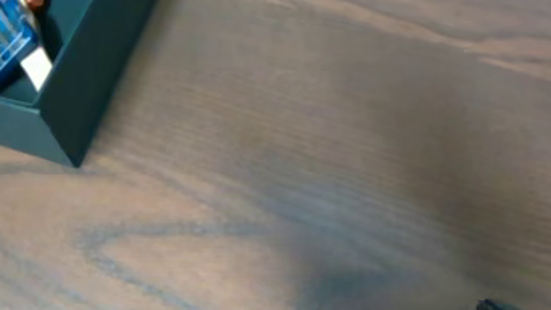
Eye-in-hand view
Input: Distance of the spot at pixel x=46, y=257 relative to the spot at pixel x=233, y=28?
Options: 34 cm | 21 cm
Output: 21 cm
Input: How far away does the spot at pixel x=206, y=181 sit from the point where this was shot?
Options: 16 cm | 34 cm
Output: 34 cm
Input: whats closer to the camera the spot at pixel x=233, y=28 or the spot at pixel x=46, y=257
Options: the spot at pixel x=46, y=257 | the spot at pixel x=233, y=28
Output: the spot at pixel x=46, y=257
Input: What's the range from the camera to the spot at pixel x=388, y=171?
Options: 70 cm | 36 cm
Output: 36 cm
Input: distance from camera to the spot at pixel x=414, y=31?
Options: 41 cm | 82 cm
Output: 41 cm
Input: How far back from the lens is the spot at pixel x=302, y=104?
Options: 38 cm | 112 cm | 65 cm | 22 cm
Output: 38 cm
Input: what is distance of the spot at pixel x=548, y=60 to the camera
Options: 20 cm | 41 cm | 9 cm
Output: 41 cm
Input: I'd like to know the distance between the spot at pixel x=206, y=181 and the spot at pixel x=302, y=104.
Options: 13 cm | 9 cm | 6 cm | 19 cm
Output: 9 cm
